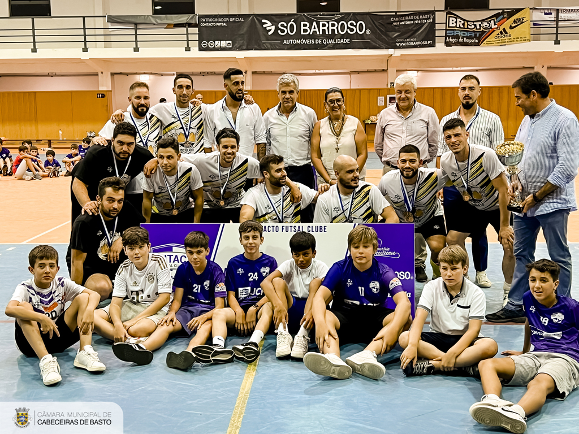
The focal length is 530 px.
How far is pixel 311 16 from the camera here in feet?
65.5

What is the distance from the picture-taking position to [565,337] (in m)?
3.86

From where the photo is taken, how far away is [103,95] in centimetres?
2788

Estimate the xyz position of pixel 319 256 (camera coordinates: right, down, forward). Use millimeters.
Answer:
(296, 398, 5324)

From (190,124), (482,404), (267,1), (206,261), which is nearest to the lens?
(482,404)

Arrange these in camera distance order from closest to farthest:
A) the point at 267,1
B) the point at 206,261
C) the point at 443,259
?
the point at 443,259, the point at 206,261, the point at 267,1

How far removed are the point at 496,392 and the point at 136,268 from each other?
323cm

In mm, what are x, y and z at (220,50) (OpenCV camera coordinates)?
(-2705, -6580, 21016)

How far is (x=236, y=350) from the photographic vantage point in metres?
4.45

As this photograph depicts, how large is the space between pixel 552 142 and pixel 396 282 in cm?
201

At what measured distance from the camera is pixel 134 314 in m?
4.96

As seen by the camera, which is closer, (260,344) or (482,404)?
(482,404)

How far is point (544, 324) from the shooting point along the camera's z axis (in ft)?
12.8

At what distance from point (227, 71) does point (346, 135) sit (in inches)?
65.3

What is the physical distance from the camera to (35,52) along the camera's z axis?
23.6 m

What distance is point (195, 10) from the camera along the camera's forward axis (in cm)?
2661

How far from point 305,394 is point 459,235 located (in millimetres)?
3028

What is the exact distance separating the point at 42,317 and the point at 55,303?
29 centimetres

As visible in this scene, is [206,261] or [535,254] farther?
[535,254]

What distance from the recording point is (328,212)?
562cm

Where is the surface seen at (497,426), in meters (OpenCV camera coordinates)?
(1.29, 1.30, 3.31)

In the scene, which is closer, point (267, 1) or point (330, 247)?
point (330, 247)

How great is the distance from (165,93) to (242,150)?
23.7m
